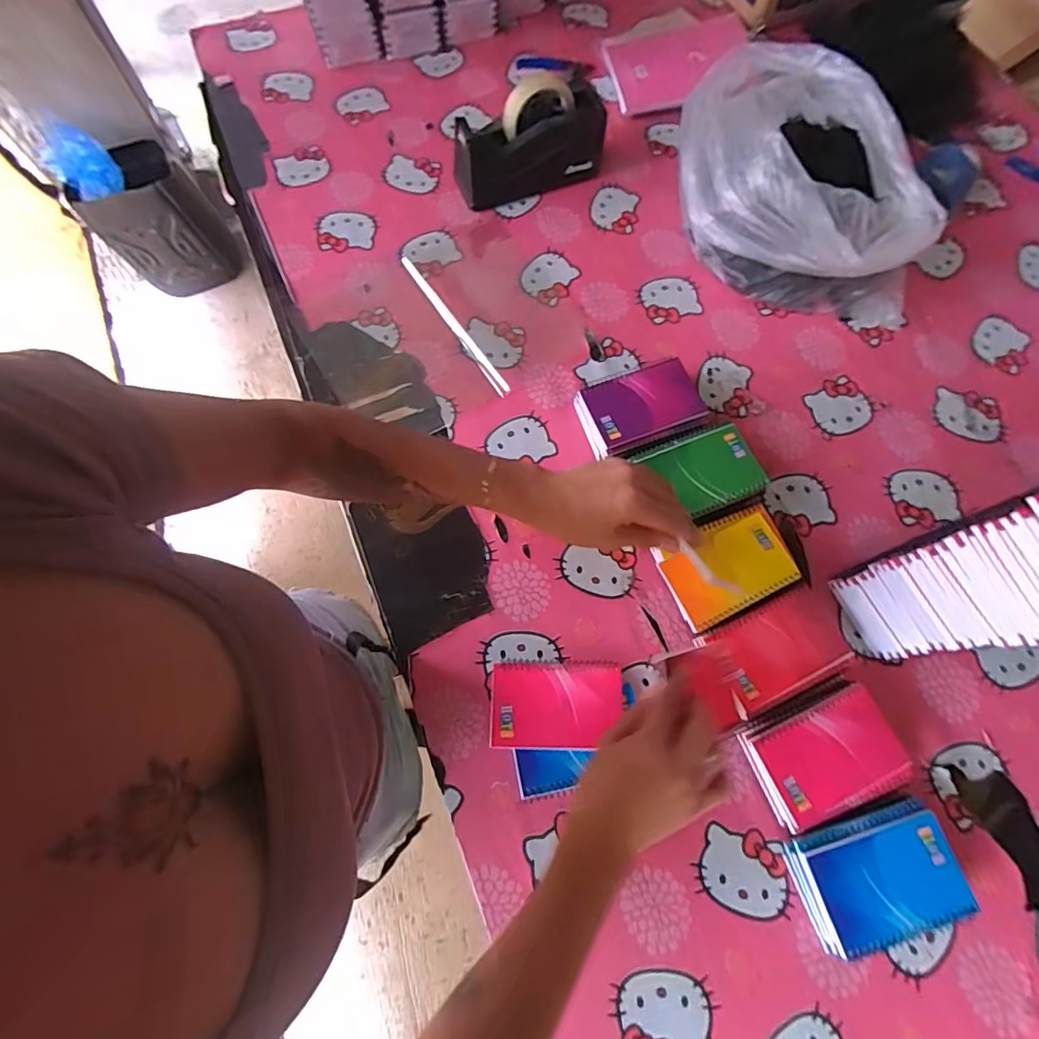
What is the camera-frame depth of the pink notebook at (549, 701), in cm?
52.7
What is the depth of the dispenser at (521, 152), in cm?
71.9
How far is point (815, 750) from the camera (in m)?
0.495
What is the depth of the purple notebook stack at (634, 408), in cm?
62.9
